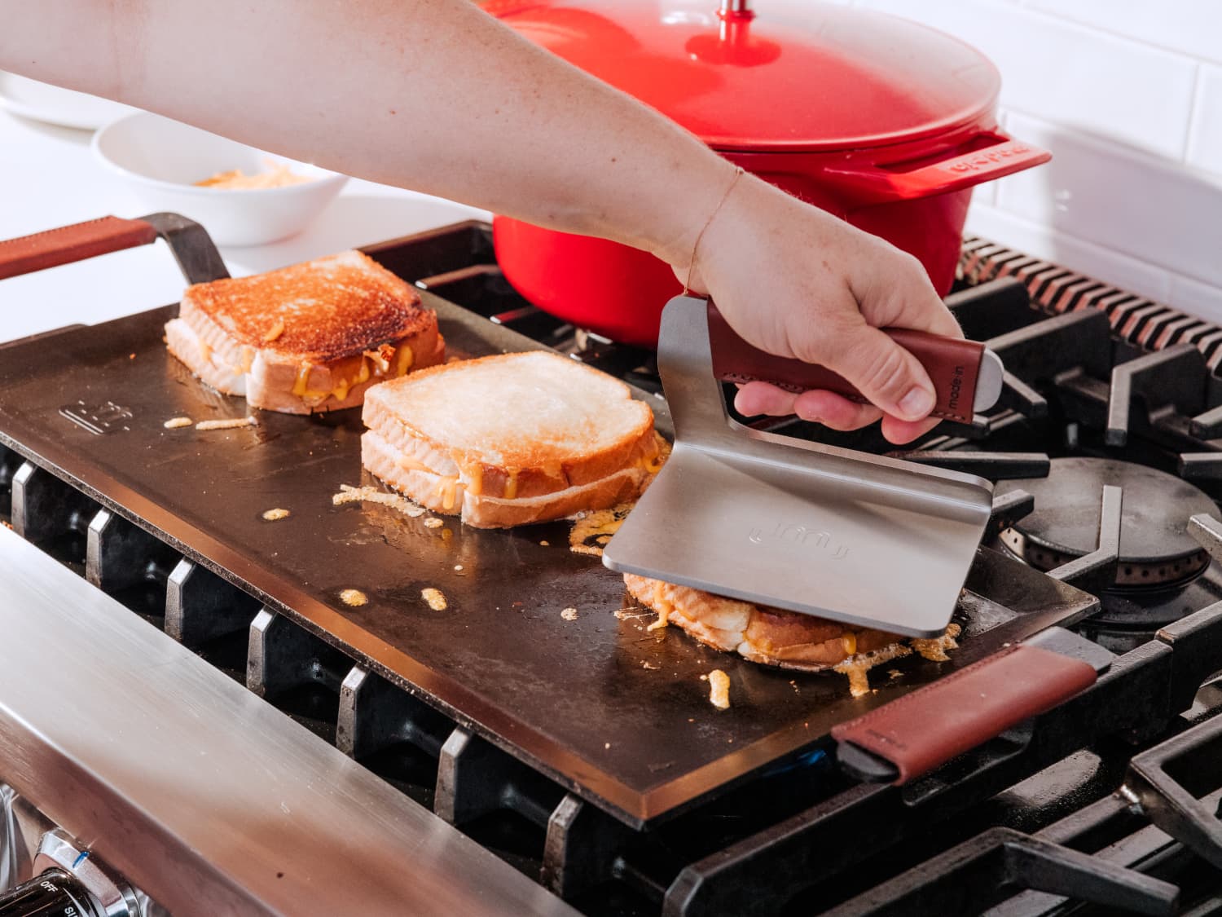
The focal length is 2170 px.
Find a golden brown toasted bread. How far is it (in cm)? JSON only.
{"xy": [511, 439], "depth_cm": 97.1}
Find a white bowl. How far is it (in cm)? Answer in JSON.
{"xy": [198, 159], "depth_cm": 138.3}
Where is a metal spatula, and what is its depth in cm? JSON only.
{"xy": [804, 491], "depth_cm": 89.2}
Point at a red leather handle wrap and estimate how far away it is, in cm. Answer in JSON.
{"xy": [806, 376], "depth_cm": 88.1}
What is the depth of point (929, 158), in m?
0.99
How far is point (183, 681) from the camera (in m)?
0.86
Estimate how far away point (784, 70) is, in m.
1.01
